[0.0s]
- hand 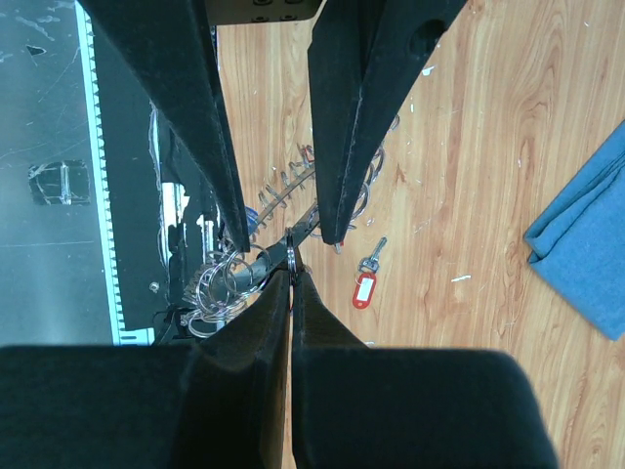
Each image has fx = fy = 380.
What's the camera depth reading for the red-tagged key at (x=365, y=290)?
18.4 inches.

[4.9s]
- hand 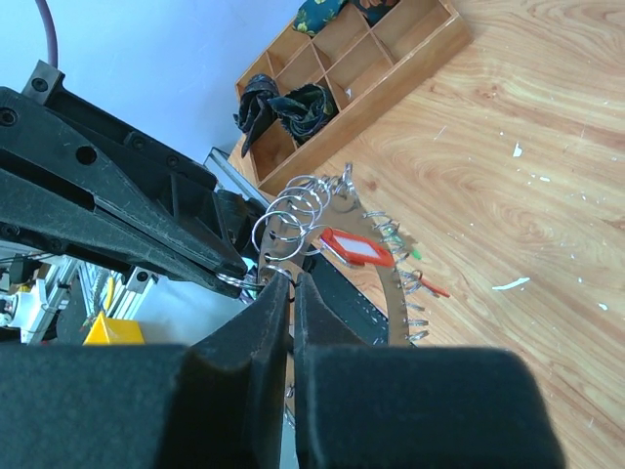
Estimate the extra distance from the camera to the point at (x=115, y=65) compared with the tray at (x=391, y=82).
6.1 inches.

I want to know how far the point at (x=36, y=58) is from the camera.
22.7 inches.

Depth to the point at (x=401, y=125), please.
19.4 inches.

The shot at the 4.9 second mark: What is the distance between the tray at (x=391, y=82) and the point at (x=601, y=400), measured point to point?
15.3 inches.

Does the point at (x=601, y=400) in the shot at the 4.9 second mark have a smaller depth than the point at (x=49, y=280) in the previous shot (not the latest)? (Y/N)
Y.

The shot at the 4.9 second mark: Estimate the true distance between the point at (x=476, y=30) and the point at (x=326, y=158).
9.7 inches.

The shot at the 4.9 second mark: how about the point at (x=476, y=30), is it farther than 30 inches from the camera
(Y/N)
N.

